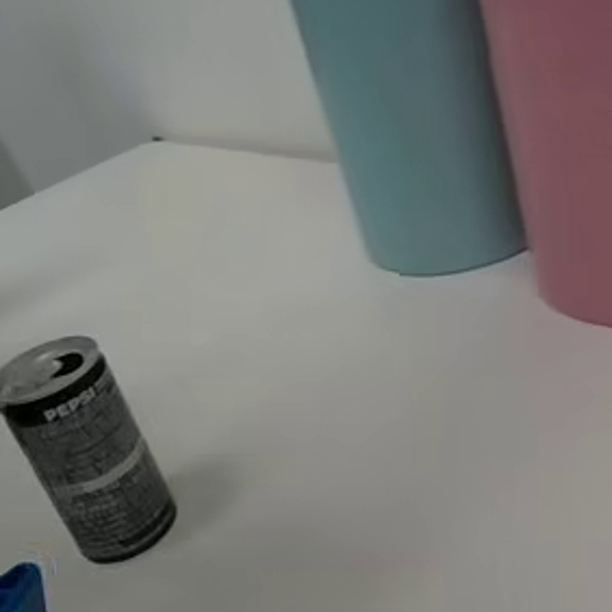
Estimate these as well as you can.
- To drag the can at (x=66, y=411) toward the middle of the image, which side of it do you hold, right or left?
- right
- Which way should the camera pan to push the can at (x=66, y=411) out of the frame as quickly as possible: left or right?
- right
